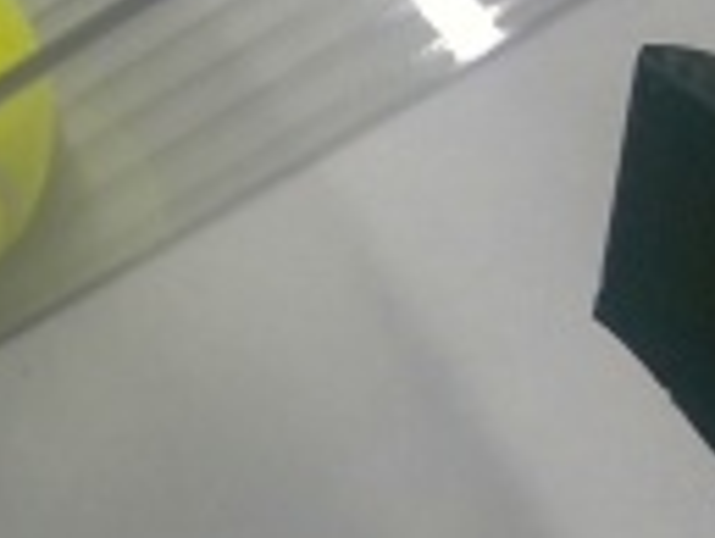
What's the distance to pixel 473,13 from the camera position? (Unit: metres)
0.226 metres

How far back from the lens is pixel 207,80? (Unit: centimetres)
22.8 centimetres

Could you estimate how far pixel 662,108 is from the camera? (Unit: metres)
0.100 metres

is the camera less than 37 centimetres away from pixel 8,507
Yes

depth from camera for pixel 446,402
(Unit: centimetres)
20.7 centimetres

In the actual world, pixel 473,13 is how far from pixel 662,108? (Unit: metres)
0.130 metres

